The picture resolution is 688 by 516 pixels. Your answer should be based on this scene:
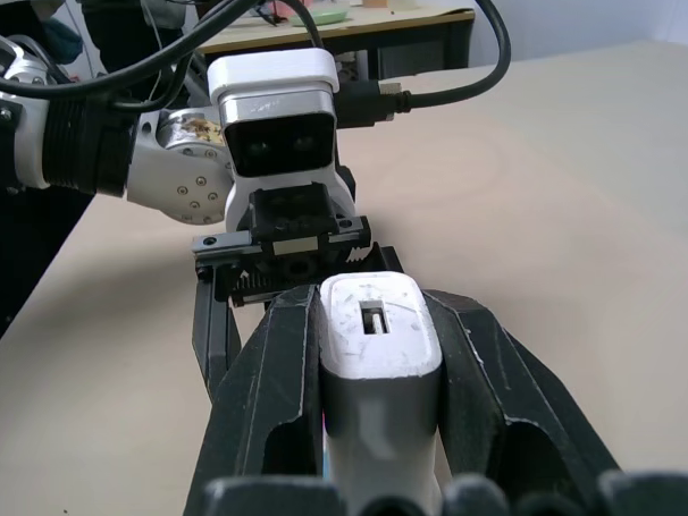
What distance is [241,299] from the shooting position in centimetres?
19.4

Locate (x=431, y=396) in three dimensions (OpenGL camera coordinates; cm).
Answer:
(1.5, -2.4, -7.8)

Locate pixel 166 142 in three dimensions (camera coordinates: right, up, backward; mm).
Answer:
(-96, 63, -240)

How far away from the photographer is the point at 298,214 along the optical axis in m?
0.19

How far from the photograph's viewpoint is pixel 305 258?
0.627 ft

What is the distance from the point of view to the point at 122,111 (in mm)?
224

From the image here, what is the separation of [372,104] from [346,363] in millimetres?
134

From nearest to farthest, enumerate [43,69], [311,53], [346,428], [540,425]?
[540,425], [346,428], [311,53], [43,69]

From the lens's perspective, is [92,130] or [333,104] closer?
[333,104]

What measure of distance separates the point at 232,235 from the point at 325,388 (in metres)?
0.12

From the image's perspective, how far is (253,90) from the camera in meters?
0.16

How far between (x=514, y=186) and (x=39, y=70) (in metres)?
0.33

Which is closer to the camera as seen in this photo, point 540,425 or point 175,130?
point 540,425

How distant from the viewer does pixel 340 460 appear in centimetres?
8.5

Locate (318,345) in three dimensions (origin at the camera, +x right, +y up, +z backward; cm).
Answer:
(-0.4, -1.5, -7.7)

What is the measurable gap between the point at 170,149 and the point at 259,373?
205 millimetres

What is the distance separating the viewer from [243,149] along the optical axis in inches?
6.81

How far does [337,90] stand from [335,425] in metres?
0.12

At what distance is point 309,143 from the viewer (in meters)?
0.18

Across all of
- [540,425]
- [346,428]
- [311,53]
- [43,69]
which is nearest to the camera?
[540,425]

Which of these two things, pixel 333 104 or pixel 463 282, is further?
pixel 463 282

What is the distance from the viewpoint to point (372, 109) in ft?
0.61

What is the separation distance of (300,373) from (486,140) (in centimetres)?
45.3
